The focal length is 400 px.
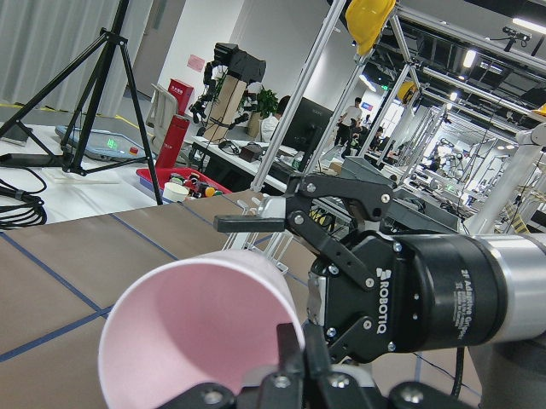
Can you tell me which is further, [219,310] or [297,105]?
[297,105]

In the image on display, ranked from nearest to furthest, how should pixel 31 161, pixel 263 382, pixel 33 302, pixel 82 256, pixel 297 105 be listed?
pixel 263 382
pixel 33 302
pixel 82 256
pixel 31 161
pixel 297 105

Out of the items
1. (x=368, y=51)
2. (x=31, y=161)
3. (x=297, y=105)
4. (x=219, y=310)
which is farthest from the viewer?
(x=368, y=51)

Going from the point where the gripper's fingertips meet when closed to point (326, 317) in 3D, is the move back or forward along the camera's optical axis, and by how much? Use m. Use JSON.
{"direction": "forward", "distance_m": 0.069}

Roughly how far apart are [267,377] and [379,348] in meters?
0.145

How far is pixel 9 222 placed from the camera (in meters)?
0.797

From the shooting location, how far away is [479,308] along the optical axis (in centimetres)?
23.4

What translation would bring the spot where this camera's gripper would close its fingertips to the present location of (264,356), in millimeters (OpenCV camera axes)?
(-18, 23, 52)

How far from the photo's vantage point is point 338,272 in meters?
0.231

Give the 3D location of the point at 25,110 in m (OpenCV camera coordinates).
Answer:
(-0.570, -0.219, 0.899)

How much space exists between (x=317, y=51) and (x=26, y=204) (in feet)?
3.296

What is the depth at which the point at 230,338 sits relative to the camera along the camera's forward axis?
0.720 ft

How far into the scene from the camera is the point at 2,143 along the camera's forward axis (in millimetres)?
1137

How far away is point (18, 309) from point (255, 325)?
45.7 cm

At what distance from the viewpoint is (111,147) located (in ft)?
4.582

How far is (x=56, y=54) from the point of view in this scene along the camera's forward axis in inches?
148.60

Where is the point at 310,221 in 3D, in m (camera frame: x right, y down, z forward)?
(0.020, 0.009, 0.222)

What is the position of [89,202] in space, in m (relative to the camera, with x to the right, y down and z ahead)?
(-0.490, -0.010, 1.043)

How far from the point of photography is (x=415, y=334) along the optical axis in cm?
23.2

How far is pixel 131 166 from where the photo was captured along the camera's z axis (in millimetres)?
1418

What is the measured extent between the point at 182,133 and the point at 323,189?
1.299 metres

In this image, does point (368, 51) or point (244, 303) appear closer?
point (244, 303)

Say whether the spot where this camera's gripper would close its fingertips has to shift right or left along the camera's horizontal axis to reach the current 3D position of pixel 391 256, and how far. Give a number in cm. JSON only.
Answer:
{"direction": "right", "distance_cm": 5.7}

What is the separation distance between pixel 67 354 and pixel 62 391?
58 millimetres

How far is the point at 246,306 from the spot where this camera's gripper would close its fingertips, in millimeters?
67

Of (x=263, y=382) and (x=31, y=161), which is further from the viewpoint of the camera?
(x=31, y=161)

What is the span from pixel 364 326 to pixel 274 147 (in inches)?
49.16
